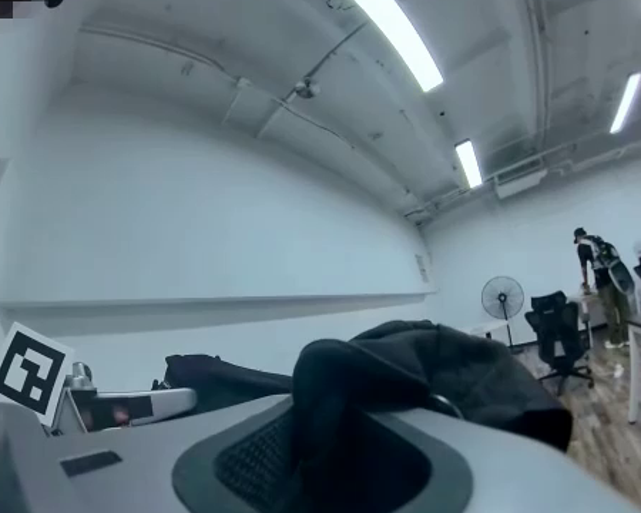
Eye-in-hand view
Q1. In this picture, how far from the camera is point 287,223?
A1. 1801 mm

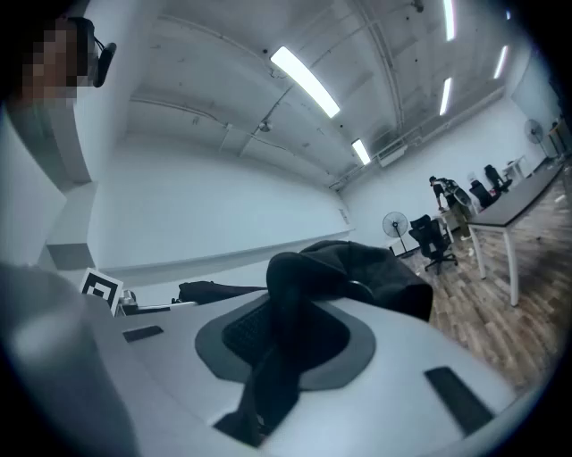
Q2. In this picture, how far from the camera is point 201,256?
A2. 1078 mm

